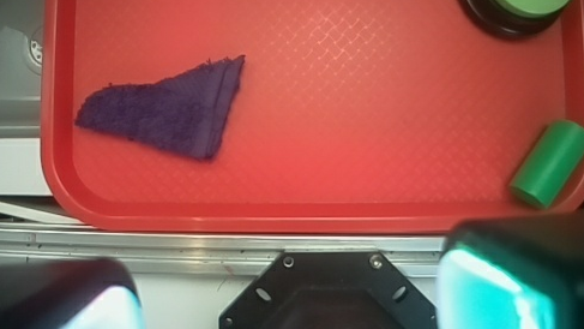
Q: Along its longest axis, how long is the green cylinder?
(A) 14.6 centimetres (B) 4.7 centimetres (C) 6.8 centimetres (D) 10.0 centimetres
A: (C) 6.8 centimetres
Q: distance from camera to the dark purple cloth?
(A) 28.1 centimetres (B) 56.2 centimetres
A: (A) 28.1 centimetres
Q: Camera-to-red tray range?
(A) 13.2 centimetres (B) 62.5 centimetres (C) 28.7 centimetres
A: (C) 28.7 centimetres
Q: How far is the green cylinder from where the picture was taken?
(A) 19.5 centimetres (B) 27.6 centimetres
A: (B) 27.6 centimetres
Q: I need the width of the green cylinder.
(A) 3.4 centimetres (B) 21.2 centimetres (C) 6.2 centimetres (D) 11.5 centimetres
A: (A) 3.4 centimetres
